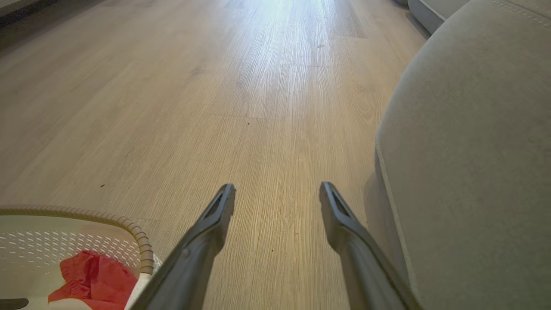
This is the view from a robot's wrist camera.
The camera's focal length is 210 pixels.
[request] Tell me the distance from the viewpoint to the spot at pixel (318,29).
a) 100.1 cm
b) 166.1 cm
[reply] a
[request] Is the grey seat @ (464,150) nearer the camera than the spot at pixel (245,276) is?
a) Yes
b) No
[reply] a
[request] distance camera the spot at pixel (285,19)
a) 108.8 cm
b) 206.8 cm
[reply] a
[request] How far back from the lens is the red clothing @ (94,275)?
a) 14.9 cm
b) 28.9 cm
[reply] b
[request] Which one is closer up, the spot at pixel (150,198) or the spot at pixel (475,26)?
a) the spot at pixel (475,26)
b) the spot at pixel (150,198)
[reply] a
